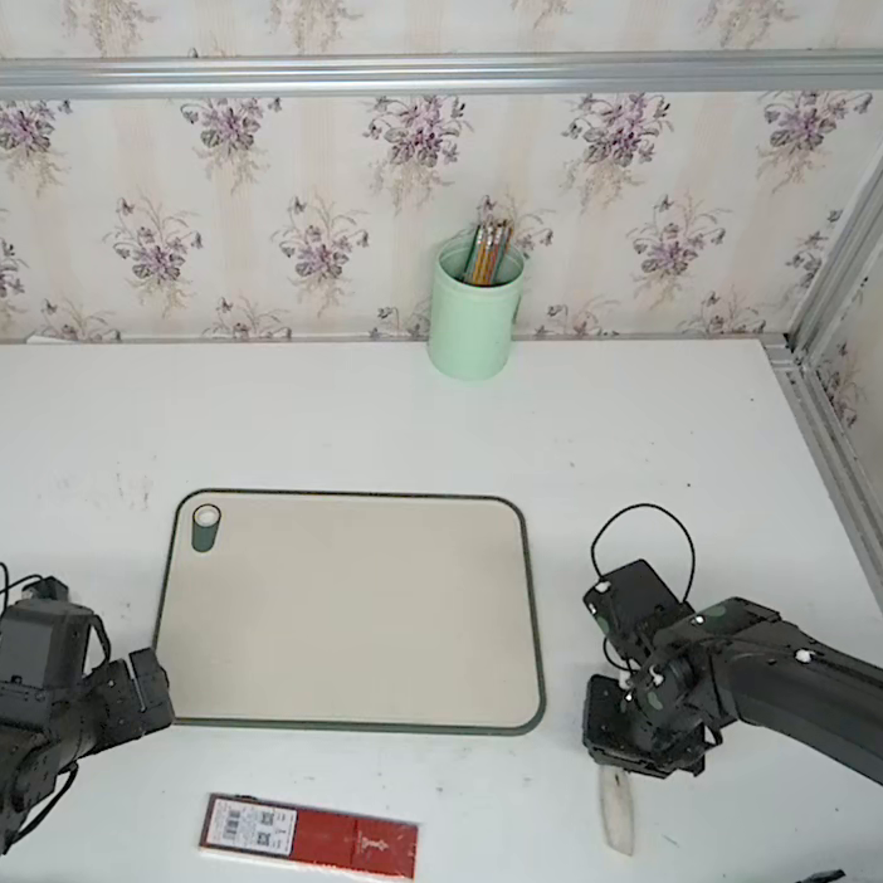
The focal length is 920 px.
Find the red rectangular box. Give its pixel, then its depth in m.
(352, 842), 0.812 m
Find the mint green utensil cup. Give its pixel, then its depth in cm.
(472, 325), 114.0 cm
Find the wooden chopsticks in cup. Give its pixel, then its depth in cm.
(489, 240), 110.6 cm
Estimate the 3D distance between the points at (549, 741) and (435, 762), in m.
0.11
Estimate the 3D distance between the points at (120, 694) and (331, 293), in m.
0.64
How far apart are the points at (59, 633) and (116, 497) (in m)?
0.43
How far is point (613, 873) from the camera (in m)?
0.81
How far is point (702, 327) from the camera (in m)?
1.27
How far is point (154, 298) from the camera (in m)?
1.22
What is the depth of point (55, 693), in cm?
64.9
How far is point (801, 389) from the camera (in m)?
1.22
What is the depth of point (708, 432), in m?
1.14
